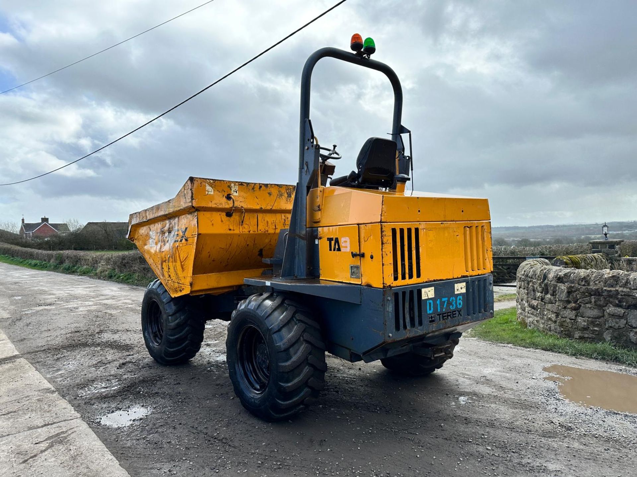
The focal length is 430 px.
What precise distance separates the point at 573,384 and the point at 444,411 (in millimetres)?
1817

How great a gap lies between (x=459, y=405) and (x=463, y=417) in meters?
0.30

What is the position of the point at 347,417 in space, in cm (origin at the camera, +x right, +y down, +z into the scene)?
(27, 167, 403)

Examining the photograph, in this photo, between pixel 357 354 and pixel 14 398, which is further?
pixel 14 398

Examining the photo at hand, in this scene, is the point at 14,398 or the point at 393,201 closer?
the point at 393,201

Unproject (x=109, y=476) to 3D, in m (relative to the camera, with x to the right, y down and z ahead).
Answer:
(-1.49, 1.70, 3.09)

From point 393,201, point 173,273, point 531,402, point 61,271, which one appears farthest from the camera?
point 61,271

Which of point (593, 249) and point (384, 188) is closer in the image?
point (384, 188)

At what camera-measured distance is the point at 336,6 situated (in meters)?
6.78

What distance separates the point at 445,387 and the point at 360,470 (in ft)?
6.51

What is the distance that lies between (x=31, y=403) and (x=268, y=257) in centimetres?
291

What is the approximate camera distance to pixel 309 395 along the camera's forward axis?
12.1 feet

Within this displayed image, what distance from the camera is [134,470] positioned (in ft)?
10.4

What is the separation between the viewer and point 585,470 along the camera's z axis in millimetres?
3078

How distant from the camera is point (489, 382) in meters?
4.94

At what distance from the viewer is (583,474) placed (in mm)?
3027

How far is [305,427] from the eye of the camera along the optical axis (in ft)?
12.6

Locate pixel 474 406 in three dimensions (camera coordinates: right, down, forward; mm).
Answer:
(1521, 1640, 4211)

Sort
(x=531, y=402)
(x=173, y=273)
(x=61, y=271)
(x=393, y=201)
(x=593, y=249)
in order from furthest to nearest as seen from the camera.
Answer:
(x=61, y=271) → (x=593, y=249) → (x=173, y=273) → (x=531, y=402) → (x=393, y=201)

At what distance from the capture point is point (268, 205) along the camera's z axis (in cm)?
519

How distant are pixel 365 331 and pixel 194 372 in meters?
2.96

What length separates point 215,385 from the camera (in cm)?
492

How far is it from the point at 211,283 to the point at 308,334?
6.24ft
